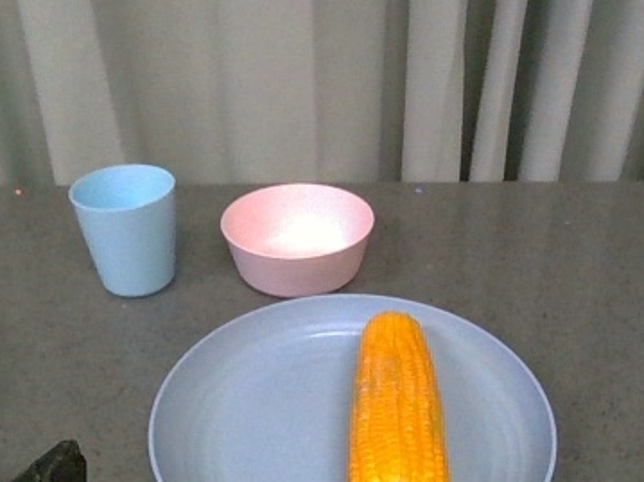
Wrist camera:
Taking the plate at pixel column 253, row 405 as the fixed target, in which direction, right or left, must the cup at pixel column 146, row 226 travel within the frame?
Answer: right
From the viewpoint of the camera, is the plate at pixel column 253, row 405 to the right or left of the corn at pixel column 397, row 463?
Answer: left
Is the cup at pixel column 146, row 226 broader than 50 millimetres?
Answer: yes
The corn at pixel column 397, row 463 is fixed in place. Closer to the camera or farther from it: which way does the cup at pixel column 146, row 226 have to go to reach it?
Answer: closer
